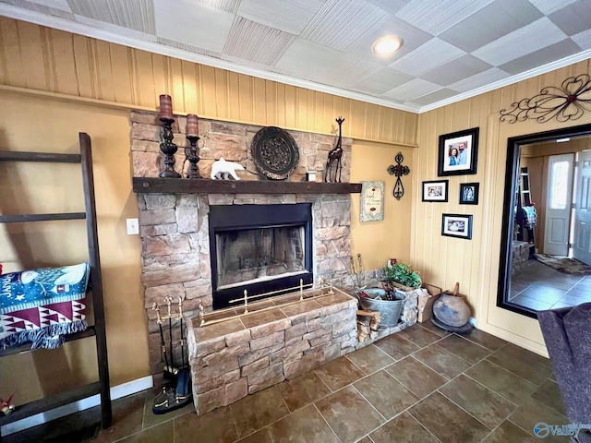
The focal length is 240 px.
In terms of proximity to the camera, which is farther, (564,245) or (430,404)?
(564,245)

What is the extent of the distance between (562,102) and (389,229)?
1854 mm

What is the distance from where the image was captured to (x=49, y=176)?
5.20 feet

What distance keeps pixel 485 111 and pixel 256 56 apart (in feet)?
7.78

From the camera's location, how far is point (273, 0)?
53.6 inches

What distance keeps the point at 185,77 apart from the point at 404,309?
304cm

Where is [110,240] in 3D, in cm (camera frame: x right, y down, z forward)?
(-133, 14, 175)

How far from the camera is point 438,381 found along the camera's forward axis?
76.4 inches

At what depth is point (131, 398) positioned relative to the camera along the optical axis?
1832 mm

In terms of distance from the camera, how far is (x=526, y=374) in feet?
6.57

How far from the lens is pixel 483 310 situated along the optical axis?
8.69ft

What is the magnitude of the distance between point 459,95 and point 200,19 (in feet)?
8.78

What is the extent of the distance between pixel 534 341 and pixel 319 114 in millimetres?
2974

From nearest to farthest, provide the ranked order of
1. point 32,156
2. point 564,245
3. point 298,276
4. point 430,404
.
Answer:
point 32,156
point 430,404
point 298,276
point 564,245

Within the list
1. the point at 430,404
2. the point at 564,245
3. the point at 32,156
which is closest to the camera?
the point at 32,156

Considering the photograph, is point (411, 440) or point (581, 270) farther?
point (581, 270)

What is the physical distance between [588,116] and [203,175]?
310cm

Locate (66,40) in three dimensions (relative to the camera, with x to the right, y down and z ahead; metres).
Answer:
(-1.45, -1.15, 1.55)

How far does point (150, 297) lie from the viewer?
1.87 meters

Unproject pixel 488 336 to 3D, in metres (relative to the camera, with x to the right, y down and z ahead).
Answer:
(2.01, 1.20, 2.55)

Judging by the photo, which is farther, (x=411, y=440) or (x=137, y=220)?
(x=137, y=220)

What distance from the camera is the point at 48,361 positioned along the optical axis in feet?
5.44

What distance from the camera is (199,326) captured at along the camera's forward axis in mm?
1847
